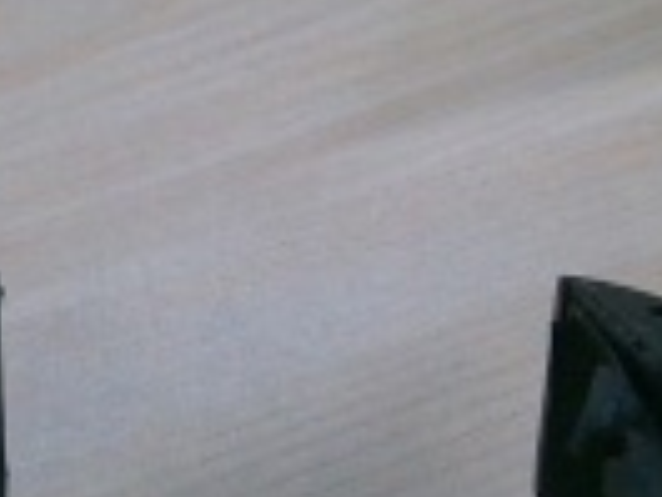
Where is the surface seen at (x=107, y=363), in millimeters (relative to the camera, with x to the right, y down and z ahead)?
(-28, 14, 133)

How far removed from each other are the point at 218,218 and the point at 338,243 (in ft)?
0.055

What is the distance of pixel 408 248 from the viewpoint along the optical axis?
0.154 m

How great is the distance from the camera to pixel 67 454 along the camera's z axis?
126 mm

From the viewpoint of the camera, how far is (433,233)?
0.156 m

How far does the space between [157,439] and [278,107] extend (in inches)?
2.24

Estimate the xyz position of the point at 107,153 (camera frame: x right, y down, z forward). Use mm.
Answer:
(-32, -13, 152)

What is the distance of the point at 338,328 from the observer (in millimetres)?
144

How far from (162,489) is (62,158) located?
0.164 feet

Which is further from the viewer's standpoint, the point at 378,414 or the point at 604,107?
the point at 604,107

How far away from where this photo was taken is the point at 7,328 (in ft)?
0.435

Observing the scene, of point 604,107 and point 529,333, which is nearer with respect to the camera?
point 529,333

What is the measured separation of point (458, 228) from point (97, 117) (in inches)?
2.11

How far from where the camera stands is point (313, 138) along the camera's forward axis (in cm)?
16.2

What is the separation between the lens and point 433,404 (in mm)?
141

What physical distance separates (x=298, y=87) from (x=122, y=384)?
57 mm

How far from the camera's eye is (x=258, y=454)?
0.132 m

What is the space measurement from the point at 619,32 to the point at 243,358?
0.091m

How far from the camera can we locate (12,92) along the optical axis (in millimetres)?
154

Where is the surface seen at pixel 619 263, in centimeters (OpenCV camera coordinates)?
(4.0, 0.2, 16.0)
